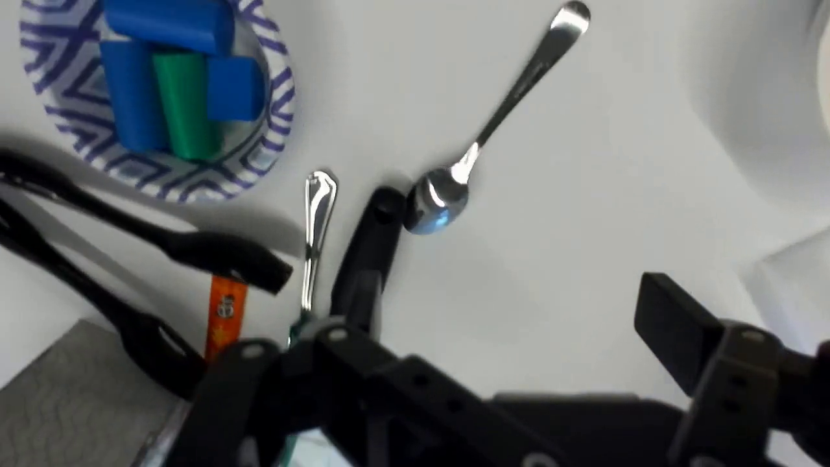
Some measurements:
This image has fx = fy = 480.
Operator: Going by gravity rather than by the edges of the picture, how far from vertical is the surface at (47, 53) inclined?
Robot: Approximately 46 degrees
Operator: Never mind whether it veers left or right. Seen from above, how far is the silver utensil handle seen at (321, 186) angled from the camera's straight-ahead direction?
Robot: Approximately 8 degrees
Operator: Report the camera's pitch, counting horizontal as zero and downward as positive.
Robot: Approximately 62 degrees
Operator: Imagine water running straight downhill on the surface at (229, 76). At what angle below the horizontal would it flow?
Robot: Approximately 15 degrees
